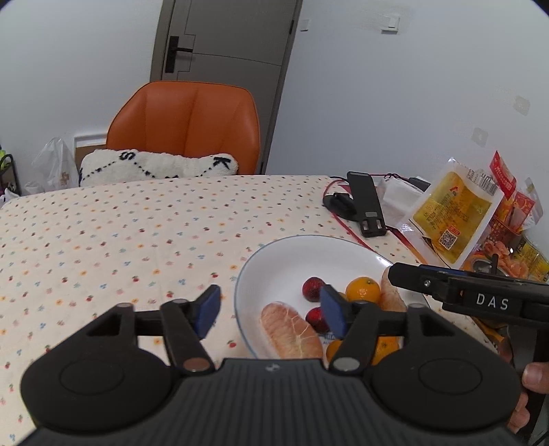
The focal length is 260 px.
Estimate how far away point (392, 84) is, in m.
0.85
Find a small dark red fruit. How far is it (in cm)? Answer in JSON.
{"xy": [313, 284], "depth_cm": 25.2}
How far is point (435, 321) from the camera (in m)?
0.08
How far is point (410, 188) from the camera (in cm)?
41.4
